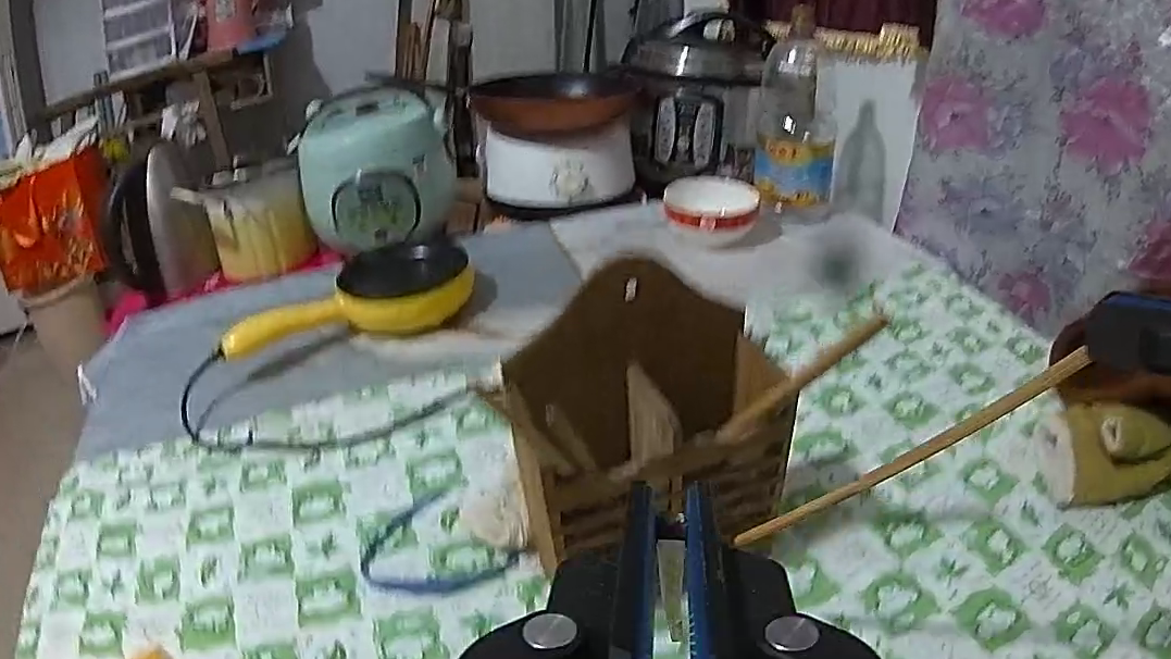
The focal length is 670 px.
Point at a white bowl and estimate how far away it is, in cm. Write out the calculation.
Position in the image: (712, 211)
Edges: (664, 212), (759, 212)
Span in the image = 759 − 664 = 95 px
Actual span ≈ 11.5 cm
Distance = focal length × actual span ÷ span in the image = 670 × 11.5 ÷ 95 = 81.1 cm
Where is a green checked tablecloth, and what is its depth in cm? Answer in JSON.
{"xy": [973, 573], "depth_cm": 39.3}
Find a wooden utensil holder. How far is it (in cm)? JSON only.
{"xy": [658, 421], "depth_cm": 34.1}
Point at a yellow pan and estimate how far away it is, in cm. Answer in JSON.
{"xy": [408, 285], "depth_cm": 65.2}
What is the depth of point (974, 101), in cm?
72.5
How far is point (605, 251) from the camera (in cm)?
81.7
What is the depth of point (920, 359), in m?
0.607
